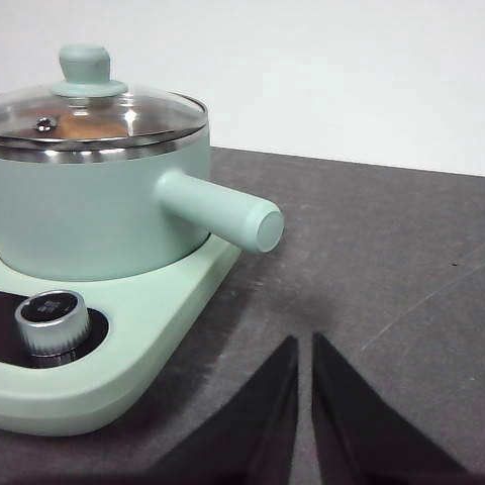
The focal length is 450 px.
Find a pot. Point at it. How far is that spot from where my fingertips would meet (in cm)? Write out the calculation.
Where the fingertips would meet: at (306, 350), depth ≈ 12.3 cm
Pot: at (91, 162), depth ≈ 26.1 cm
Ahead = object depth - fingertip depth = 26.1 - 12.3 = 13.8 cm
Right of the fingertips ≈ -12.2 cm
Down from the fingertips ≈ -7.5 cm
Distance = sqrt(ahead^2 + right^2 + down^2) = sqrt(13.8^2 + (-12.2)^2 + (-7.5)^2) = 19.9 cm
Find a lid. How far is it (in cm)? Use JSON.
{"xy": [87, 111], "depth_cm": 28.4}
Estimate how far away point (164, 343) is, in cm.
26.4
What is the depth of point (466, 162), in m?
0.708
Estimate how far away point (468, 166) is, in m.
0.710
